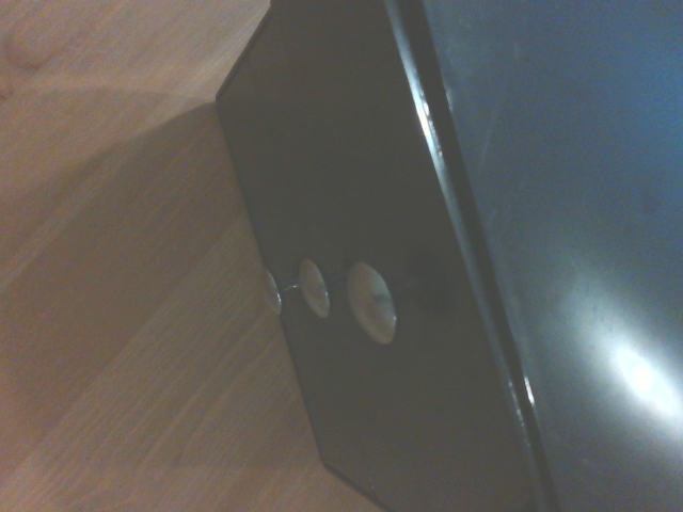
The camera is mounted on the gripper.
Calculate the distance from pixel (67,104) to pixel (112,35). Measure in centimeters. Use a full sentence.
distance from pixel (67,104) to pixel (112,35) is roughly 3.3 cm
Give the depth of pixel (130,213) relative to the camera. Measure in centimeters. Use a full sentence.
In camera coordinates, pixel (130,213) has a depth of 25.5 cm.
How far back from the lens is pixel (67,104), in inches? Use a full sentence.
Pixel (67,104) sits 9.8 in from the camera.
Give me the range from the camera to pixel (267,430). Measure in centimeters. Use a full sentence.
Pixel (267,430) has a depth from the camera of 26.9 cm.
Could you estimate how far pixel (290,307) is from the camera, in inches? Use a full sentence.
The range from the camera to pixel (290,307) is 9.9 in.
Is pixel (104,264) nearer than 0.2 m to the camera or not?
No.
